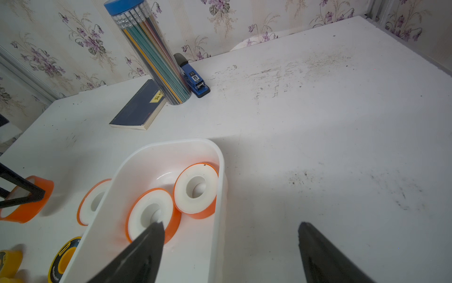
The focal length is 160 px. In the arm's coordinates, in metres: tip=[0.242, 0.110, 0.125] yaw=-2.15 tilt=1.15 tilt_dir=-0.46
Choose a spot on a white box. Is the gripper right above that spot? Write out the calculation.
White box: at (192, 257)
Spot straight below the gripper: (254, 253)
Offset right in the image ≈ -0.077 m
Offset up in the image ≈ -0.003 m
Image right, in the arm's axes = (cos(yaw), sin(yaw)) = (cos(-2.15), sin(-2.15)) = (-0.547, -0.837)
Image up, in the arm's axes = (-sin(yaw), cos(yaw)) = (0.837, -0.547)
Move = offset right × image right + offset up × image up = -0.077 × (-0.547, -0.837) + (-0.003) × (0.837, -0.547) = (0.040, 0.066) m
New position = tip + move = (0.242, 0.110) + (0.040, 0.066) = (0.282, 0.176) m
Length of the move = √(0.040² + 0.066²) = 0.077 m
Lined up (within 0.02 m)? 0.077 ≥ 0.02, so no
